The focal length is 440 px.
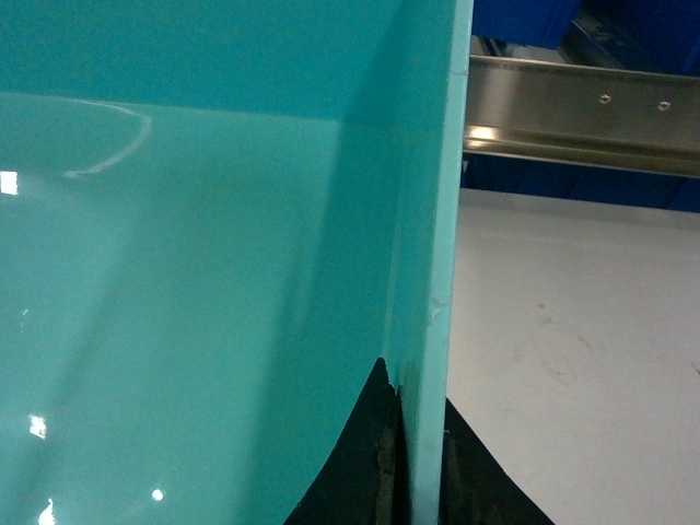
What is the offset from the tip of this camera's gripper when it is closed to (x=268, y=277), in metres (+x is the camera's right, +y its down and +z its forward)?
(-0.047, -0.020, 0.079)

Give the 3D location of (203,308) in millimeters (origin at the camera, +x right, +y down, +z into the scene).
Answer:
(-63, 16, 176)

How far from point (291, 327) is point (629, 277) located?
41.9cm

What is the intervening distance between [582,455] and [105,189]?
14.44 inches

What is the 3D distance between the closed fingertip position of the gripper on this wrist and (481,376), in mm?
297

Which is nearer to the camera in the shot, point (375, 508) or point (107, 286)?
point (375, 508)

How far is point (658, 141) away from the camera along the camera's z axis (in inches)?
17.09

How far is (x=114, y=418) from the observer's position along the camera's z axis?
16.1 cm

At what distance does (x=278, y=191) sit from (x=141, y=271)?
0.07 meters

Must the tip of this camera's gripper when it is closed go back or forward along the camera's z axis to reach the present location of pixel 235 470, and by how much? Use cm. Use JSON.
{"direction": "forward", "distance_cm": 5.4}

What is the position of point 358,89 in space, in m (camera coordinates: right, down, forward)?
(-0.001, -0.077, 0.186)

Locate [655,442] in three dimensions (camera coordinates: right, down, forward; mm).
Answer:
(236, 139, 350)

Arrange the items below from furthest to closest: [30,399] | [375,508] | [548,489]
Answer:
[548,489] → [30,399] → [375,508]

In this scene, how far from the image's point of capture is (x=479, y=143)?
1.472 ft

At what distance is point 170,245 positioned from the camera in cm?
18.5

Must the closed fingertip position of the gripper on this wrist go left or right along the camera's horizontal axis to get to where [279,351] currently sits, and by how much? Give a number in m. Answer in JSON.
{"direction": "left", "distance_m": 0.040}

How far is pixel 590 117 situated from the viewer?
42.5cm

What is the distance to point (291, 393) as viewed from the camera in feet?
0.54

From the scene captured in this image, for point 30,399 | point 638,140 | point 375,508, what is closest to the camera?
point 375,508

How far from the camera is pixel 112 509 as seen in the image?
0.15m

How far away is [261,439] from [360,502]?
0.356 feet

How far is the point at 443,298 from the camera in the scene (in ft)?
0.26

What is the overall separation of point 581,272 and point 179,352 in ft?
1.36

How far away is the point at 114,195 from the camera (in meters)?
0.19

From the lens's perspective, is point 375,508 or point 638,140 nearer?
point 375,508

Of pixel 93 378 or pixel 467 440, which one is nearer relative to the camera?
pixel 467 440

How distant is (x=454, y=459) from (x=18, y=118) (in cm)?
23.6
